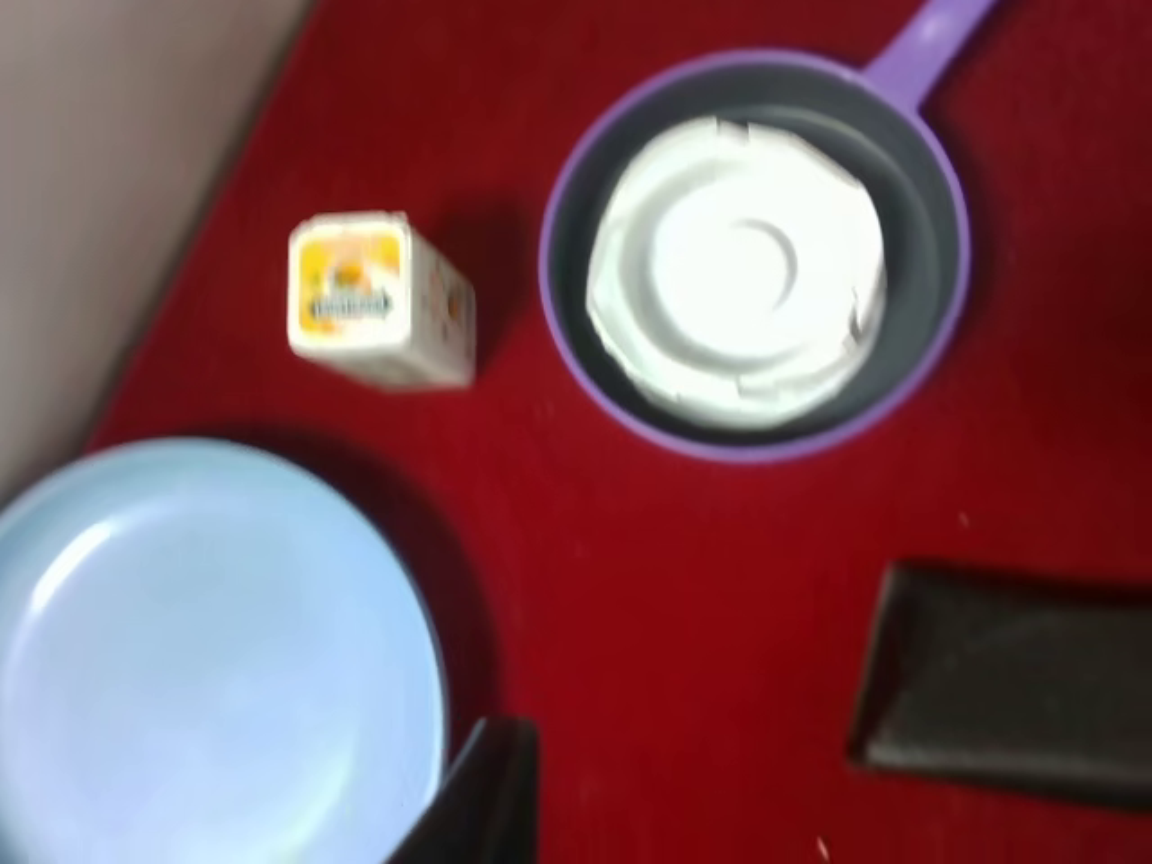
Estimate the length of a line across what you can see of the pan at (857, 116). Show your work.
True size ≈ 14.5 cm
Opposite edges: (548, 202), (970, 241)
Size in pixels = sqrt((970 - 548)^2 + (241 - 202)^2) = 424 px
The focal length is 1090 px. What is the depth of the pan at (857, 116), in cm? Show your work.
Depth = focal length * true size / size in pixels = 1090 * 14.5 / 424 = 37.3 cm
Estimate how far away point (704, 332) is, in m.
0.396
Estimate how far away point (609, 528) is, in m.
0.409
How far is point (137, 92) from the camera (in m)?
0.417
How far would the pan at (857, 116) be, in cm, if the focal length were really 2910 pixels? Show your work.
Depth = focal length * true size / size in pixels = 2910 * 14.5 / 424 = 99.5 cm
